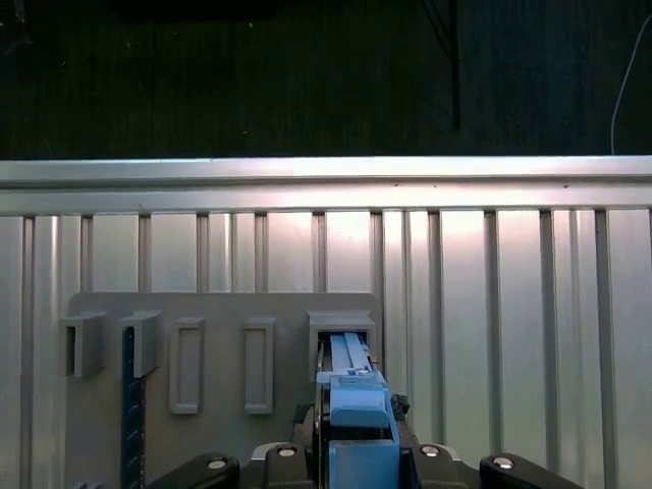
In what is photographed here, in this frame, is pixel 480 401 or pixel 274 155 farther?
pixel 274 155

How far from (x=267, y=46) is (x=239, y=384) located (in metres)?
1.064

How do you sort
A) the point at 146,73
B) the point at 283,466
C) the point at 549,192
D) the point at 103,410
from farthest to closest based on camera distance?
the point at 146,73
the point at 549,192
the point at 103,410
the point at 283,466

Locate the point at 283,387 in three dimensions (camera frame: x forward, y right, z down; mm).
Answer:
(262, -28, 90)

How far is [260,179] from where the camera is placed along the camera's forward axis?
0.910ft

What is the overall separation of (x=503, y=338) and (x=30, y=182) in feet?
1.124

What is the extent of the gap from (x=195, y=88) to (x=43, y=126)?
426mm

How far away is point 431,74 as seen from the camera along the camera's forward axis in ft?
3.662

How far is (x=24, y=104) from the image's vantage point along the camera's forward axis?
1.085m

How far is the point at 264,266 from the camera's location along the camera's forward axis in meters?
0.276

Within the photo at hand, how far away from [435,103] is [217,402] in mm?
1059

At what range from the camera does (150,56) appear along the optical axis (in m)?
1.092

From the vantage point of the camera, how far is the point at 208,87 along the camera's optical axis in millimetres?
1093

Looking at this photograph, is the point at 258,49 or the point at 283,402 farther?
the point at 258,49

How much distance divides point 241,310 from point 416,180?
0.485 ft

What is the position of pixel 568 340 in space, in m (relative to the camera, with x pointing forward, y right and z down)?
(0.279, 0.169, 0.064)

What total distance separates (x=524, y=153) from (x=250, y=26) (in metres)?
0.839

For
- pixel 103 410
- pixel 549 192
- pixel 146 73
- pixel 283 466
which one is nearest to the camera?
pixel 283 466

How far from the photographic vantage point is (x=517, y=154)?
1.123 m

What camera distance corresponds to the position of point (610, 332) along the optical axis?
0.279 metres

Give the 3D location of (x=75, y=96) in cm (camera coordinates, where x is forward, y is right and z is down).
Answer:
(108.7, -68.3, -41.7)

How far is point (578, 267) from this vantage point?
0.281 meters

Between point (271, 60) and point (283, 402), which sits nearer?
point (283, 402)
